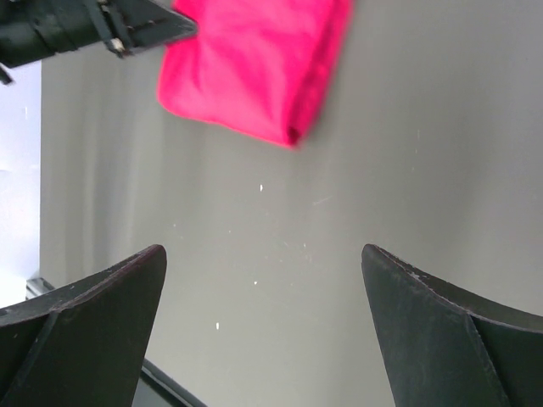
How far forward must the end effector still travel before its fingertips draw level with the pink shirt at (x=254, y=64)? Depth-wise, along the approach, the pink shirt at (x=254, y=64) lies in front of the fingers by 22.6 centimetres.
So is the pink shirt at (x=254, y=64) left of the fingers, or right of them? To reach the pink shirt at (x=254, y=64), the hand has to go left.
